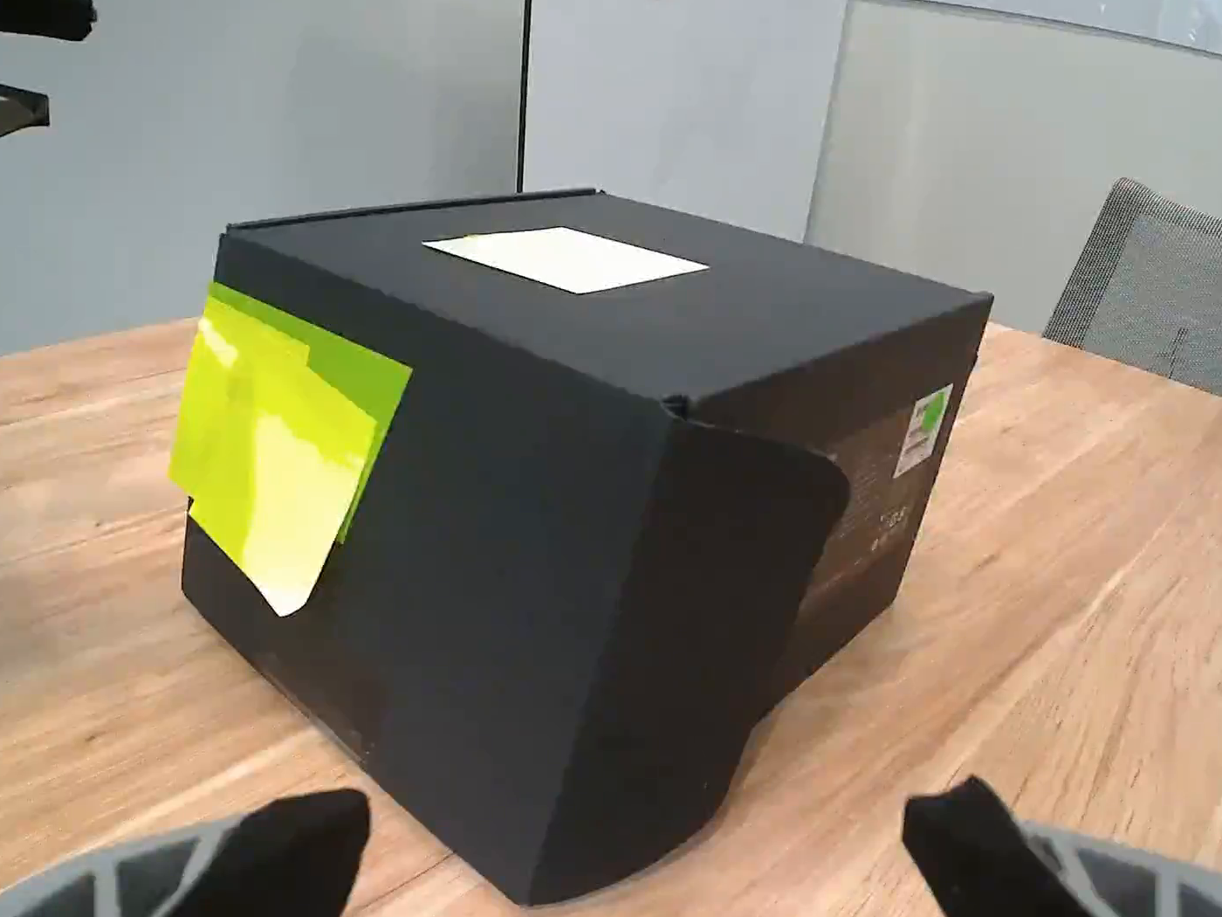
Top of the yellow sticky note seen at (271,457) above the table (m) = 0.12
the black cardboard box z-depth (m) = 0.20
